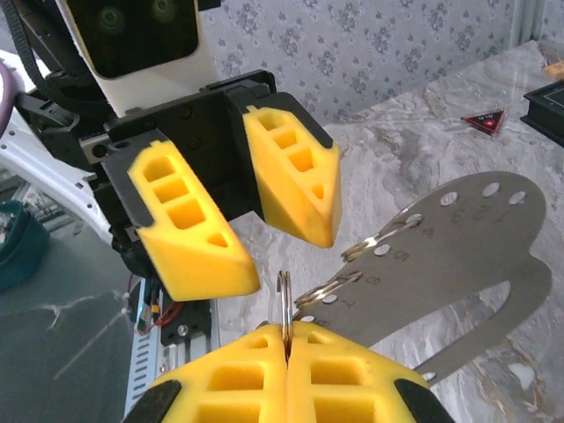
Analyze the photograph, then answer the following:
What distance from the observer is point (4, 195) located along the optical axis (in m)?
1.017

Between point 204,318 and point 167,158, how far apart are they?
14.94 inches

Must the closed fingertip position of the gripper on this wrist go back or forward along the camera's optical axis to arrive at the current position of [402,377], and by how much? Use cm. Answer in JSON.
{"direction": "back", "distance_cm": 3.0}

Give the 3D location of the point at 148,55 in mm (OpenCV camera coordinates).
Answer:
(-53, -62, 134)

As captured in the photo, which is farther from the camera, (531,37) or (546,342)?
(531,37)

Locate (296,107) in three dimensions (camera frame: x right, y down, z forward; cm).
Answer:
(0.6, -4.5, 14.8)

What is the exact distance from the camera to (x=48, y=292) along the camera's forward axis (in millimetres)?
616

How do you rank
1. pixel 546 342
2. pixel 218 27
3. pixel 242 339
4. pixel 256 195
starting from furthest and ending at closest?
pixel 218 27 → pixel 546 342 → pixel 256 195 → pixel 242 339

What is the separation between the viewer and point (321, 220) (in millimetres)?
117

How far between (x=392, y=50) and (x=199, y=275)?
71.8cm

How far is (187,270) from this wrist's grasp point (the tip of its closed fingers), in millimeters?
39

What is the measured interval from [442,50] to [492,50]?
4.76 inches

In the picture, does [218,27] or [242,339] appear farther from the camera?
[218,27]

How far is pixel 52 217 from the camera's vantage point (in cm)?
80.6

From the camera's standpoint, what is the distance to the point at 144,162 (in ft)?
0.407

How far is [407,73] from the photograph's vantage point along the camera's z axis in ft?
2.388

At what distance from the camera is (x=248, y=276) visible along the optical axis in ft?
0.345

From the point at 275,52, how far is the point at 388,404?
674mm

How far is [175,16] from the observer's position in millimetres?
128

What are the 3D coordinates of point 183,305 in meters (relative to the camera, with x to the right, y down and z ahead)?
(-0.141, 0.132, 0.486)

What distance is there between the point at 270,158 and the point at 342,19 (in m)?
0.610

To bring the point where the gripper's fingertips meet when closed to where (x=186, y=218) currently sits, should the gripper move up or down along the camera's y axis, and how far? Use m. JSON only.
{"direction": "up", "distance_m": 0.033}

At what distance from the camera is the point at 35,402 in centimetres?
46.8

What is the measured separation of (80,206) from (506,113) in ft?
2.095

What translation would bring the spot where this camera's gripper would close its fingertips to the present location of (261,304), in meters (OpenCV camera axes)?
(-0.030, 0.087, 0.363)

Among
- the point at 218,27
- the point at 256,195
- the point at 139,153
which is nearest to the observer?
the point at 139,153

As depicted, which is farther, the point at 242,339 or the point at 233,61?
the point at 233,61
